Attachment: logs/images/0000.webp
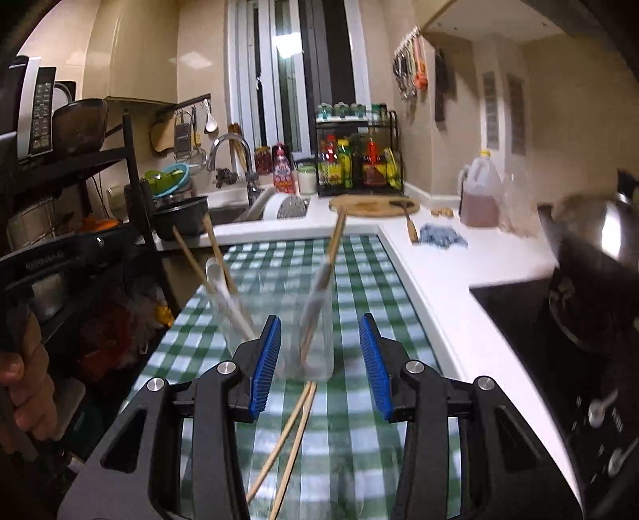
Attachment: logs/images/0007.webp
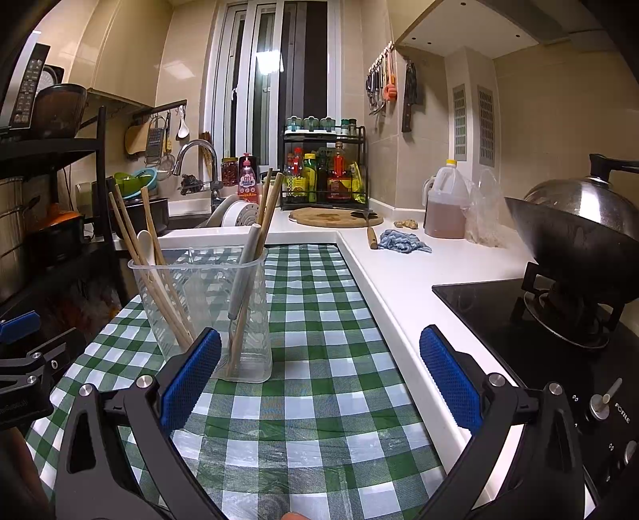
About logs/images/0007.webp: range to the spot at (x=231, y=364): 252 mm
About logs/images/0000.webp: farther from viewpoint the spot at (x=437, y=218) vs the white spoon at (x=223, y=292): the spot at (x=437, y=218)
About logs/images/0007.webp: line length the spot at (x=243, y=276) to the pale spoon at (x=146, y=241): 128 mm
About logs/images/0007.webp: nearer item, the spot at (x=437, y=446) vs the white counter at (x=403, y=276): the spot at (x=437, y=446)
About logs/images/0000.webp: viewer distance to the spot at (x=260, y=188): 1113 mm
